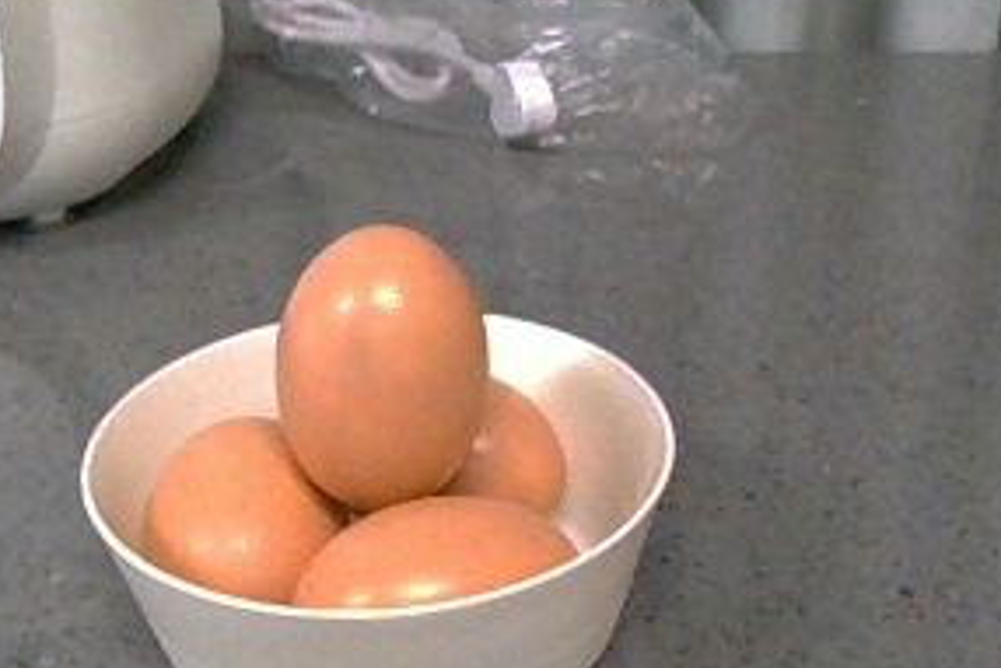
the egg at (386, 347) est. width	4.0 cm
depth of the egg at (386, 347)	26.0 cm
